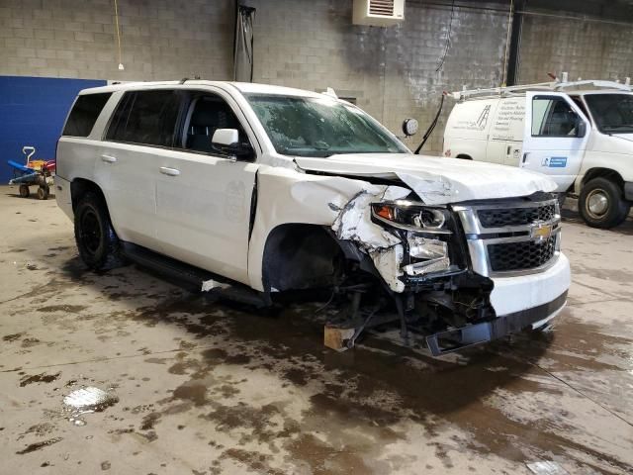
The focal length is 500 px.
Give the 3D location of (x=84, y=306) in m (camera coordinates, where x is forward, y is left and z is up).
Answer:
(4.31, 2.01, -0.60)

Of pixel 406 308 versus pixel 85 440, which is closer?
pixel 85 440

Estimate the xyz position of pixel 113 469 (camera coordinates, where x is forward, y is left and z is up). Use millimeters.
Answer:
(2270, 927, -1058)

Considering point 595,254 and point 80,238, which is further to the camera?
point 595,254

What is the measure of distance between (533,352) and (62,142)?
516 cm

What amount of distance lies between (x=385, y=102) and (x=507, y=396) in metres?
11.5

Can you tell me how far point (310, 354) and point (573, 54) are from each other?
14906 mm

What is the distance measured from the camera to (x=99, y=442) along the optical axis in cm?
246

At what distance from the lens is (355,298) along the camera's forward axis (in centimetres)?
340

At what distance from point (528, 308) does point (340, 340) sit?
1241 millimetres

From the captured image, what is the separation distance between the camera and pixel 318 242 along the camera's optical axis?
143 inches

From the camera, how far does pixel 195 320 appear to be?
4.05 meters

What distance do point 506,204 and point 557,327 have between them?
1.76m

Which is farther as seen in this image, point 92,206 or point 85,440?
point 92,206

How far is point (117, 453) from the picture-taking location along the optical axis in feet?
7.80

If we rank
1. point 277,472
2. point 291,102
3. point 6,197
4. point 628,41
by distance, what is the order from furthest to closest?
point 628,41
point 6,197
point 291,102
point 277,472

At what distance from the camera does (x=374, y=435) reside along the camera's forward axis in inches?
101

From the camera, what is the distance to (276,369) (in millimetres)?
3262

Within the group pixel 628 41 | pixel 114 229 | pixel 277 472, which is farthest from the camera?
pixel 628 41

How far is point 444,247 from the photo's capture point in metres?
2.79

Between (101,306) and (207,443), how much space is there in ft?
7.61

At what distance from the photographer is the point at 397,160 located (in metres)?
3.34

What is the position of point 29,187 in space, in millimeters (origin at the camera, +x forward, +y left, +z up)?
(10828, 6254, 1087)
